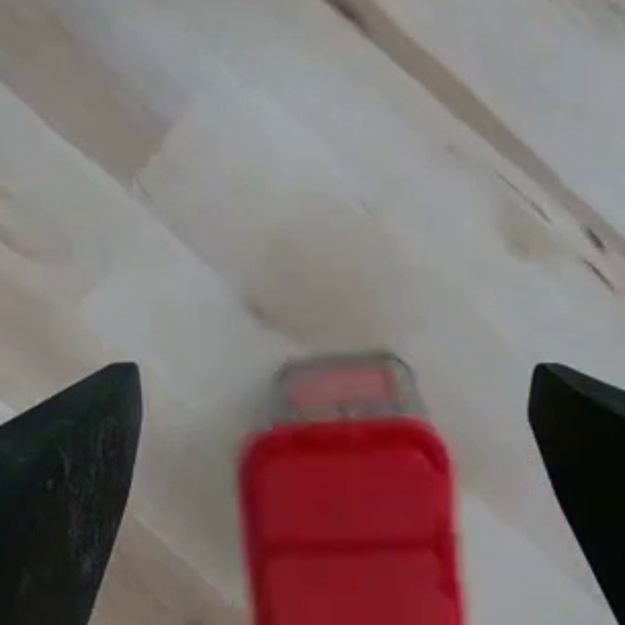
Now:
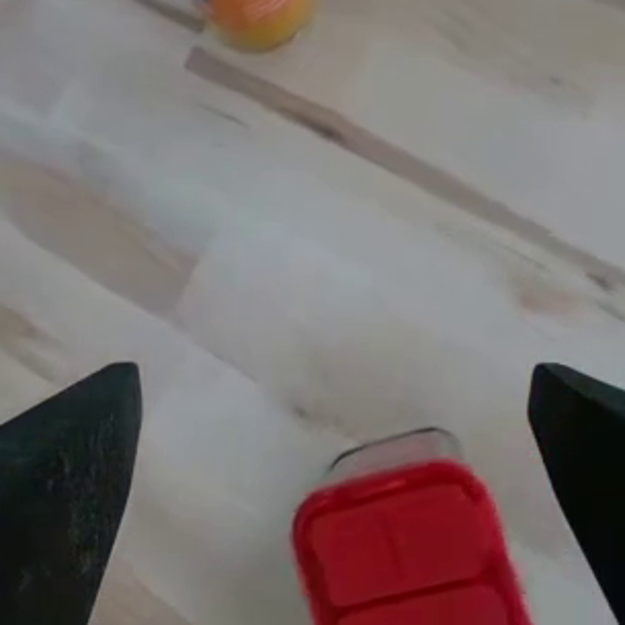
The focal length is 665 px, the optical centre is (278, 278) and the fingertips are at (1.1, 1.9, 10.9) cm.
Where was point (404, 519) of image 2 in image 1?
[360, 475]
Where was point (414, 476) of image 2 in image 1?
[379, 434]
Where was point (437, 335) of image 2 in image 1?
[416, 261]
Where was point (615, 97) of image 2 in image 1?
out of view
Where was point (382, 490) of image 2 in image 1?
[342, 442]
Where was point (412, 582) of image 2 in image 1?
[355, 537]
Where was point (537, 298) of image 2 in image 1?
[528, 243]
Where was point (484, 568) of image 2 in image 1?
[432, 538]
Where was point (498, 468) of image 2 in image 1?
[445, 409]
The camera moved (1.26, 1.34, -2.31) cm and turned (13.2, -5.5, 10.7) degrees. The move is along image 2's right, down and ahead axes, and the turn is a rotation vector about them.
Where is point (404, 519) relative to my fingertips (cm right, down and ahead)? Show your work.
Same point in image 1: (360, 475)
Lens distortion: small
Without the rotation = (360, 475) rotated by (-13.2, 5.5, -10.7) degrees = (493, 634)
Parallax in y = 634 − 519 = 115 px
Pixels from centre = 634 − 278 = 356 px
Depth = (focal length × move down − pixels from centre × move ahead) / parallax = (665 × 1.34 − 356 × (-2.31)) / 115 = (891.1 − (-822.36)) / 115 = 1713.46 / 115 = 14.9 cm
Right of the camera = (x − centre x) × depth / focal length = (404 − 278) × 14.9 / 665 = 2.8 cm
Down from the camera = (y − centre y) × depth / focal length = (519 − 278) × 14.9 / 665 = 5.4 cm
From the fingertips = (right, down, depth) − fingertips = (2.8, 5.4, 14.9) − (1.1, 1.9, 10.9) = (1.7, 3.5, 4.0) cm
Between the fingers? no
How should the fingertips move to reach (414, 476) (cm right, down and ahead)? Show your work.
Same point in image 1: (379, 434)
Lens distortion: small
Without the rotation = (379, 434) rotated by (-13.2, 5.5, -10.7) degrees = (503, 582)
Parallax in y = 582 − 476 = 106 px
Pixels from centre = 582 − 278 = 304 px
Depth = (focal length × move down − pixels from centre × move ahead) / parallax = (665 × 1.34 − 304 × (-2.31)) / 106 = (891.1 − (-702.24)) / 106 = 1593.34 / 106 = 15.0 cm
Right of the camera = (x − centre x) × depth / focal length = (414 − 278) × 15.0 / 665 = 3.1 cm
Down from the camera = (y − centre y) × depth / focal length = (476 − 278) × 15.0 / 665 = 4.5 cm
From the fingertips = (right, down, depth) − fingertips = (3.1, 4.5, 15.0) − (1.1, 1.9, 10.9) = (2.0, 2.6, 4.1) cm
Between the fingers? no
